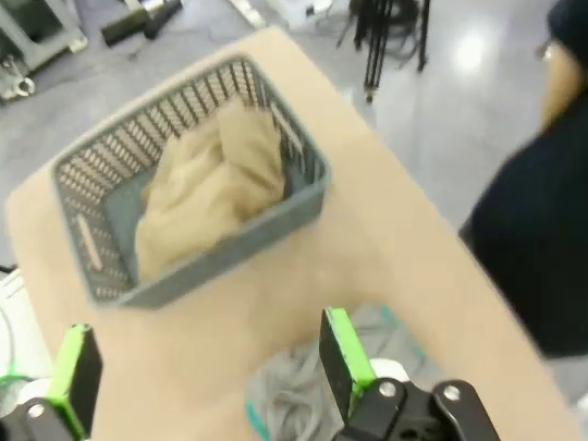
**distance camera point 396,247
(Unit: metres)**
around 0.50 m

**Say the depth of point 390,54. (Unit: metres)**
around 1.67 m

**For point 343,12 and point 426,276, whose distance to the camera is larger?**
point 343,12

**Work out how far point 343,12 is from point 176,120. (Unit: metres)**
around 1.57 m

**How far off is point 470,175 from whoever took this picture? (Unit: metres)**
around 1.45 m

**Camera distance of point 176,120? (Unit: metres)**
around 0.52 m

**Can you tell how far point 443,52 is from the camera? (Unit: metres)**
around 1.65 m

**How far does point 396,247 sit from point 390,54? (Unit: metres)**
around 1.44 m

